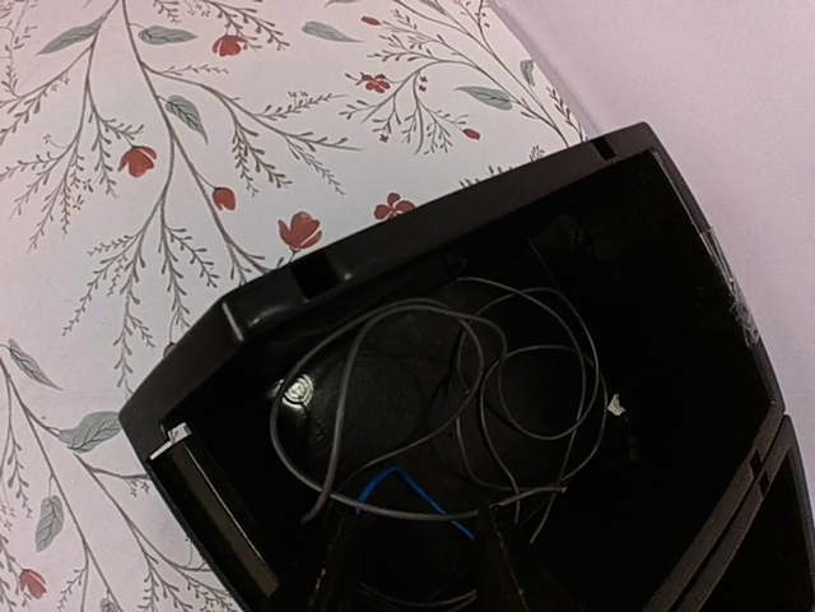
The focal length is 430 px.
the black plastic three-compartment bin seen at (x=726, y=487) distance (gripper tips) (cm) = 9.3
